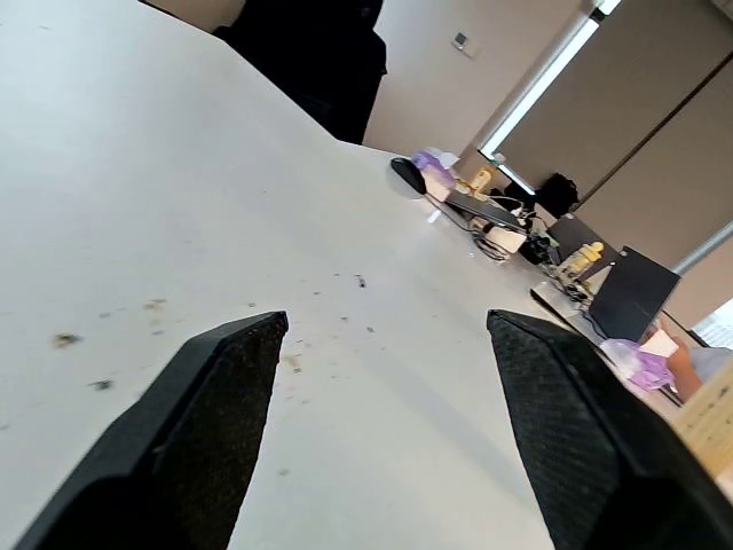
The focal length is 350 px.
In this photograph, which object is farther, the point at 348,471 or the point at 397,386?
the point at 397,386

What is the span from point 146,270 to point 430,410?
0.543 feet

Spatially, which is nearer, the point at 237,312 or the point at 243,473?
the point at 243,473

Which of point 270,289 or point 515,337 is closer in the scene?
point 515,337

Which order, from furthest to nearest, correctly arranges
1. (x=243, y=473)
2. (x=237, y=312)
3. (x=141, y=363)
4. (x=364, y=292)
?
(x=364, y=292), (x=237, y=312), (x=141, y=363), (x=243, y=473)

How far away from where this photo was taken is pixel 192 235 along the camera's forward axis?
19.2 centimetres

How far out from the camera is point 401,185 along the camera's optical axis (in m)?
0.677

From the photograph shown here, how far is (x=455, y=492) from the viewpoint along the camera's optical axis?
171mm

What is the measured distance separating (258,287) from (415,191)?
1.926ft

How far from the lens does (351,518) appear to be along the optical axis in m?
0.128

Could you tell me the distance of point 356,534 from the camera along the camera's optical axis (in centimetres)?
12.5

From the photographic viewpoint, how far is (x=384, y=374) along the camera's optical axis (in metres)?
0.208

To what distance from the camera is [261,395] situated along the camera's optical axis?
0.085 meters

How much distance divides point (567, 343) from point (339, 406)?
121 mm

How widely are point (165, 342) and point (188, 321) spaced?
0.015m

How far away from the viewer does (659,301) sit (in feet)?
2.743

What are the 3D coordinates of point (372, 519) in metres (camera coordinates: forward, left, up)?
(0.133, 0.002, -0.084)

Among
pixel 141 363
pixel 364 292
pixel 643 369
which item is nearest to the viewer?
pixel 141 363

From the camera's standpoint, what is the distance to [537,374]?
0.072m

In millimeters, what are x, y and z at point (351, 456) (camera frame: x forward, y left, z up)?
(149, 12, -68)

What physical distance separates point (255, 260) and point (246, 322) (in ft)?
0.441

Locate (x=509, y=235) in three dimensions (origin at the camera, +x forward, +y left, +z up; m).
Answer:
(0.964, -0.360, 0.173)

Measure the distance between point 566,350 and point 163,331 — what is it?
0.471 feet
